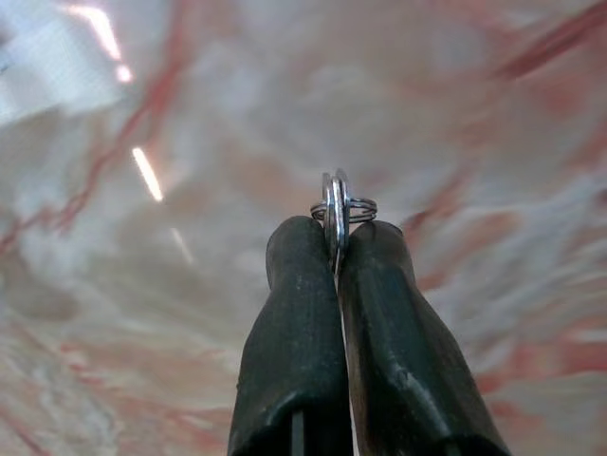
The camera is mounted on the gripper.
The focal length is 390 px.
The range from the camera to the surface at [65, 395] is 37.9 cm.
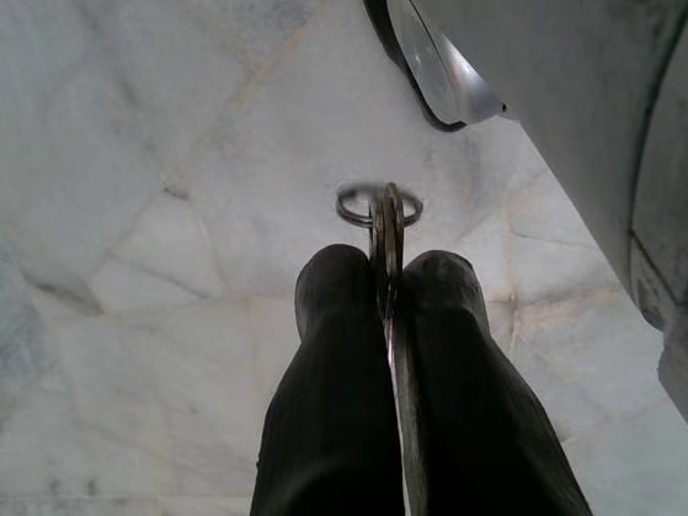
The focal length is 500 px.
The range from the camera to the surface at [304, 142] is 57.6 cm.
